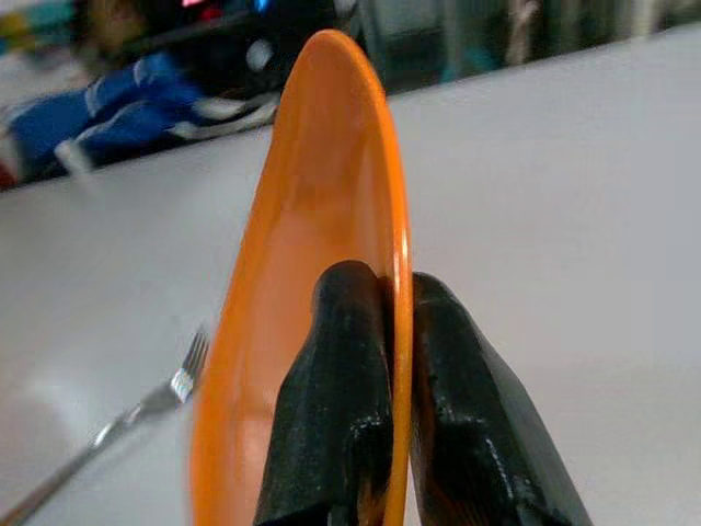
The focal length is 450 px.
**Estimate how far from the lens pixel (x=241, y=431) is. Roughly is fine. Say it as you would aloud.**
Eight inches

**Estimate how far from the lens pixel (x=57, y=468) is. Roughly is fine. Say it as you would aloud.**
Ten inches

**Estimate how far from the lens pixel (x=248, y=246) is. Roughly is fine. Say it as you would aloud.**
Nine inches

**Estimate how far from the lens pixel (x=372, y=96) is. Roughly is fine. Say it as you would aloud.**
Four inches

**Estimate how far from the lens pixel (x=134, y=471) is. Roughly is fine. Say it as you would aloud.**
Ten inches

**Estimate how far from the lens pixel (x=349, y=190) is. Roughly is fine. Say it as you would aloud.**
Six inches

